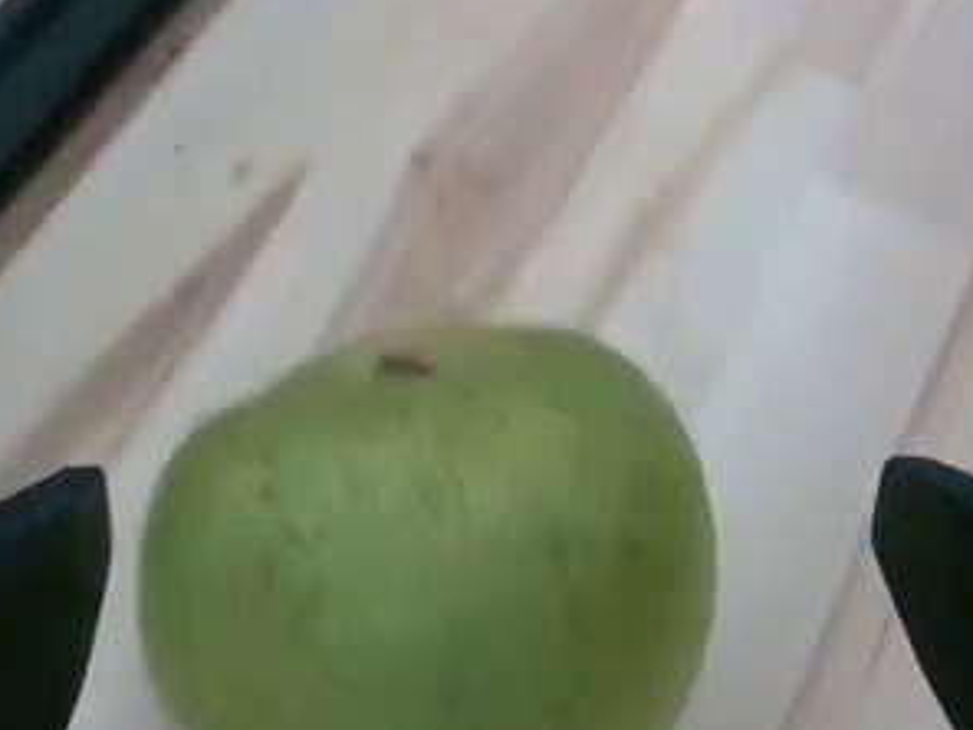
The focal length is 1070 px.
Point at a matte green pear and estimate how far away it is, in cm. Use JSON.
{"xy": [432, 531], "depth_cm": 11.4}
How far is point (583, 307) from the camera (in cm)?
20.5
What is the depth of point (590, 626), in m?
0.115
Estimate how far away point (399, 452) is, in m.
0.119
